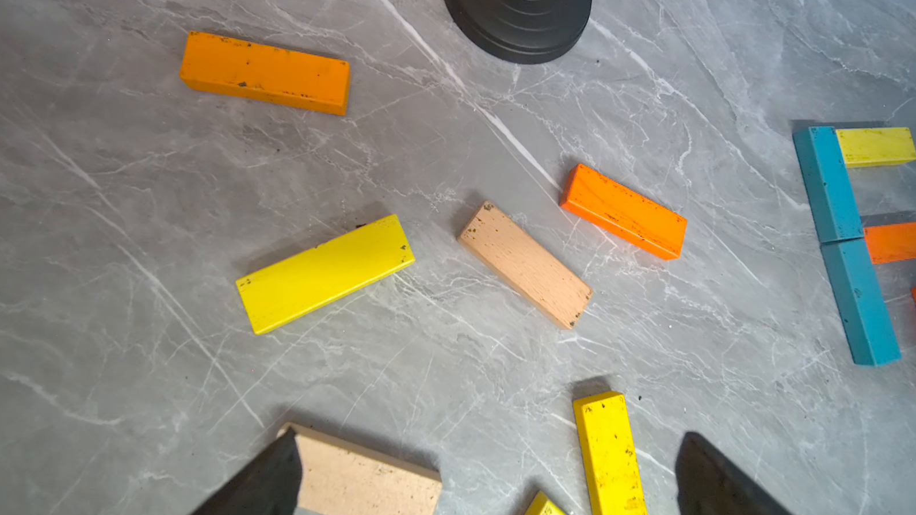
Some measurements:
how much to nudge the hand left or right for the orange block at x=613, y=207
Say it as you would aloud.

right: eight centimetres

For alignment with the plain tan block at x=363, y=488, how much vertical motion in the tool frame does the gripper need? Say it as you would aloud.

down: eleven centimetres

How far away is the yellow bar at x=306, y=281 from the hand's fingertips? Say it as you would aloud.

fifteen centimetres

